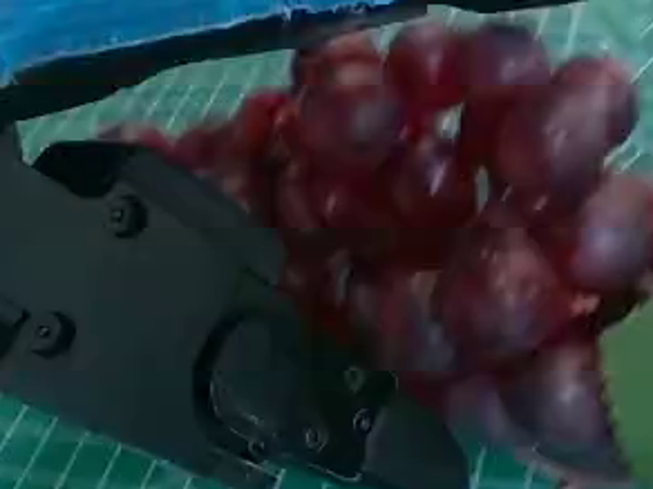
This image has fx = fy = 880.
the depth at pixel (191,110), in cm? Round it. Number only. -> 28
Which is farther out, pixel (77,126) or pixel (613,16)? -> pixel (77,126)
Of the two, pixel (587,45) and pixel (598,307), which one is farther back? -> pixel (587,45)
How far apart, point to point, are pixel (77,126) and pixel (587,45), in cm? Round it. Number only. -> 16
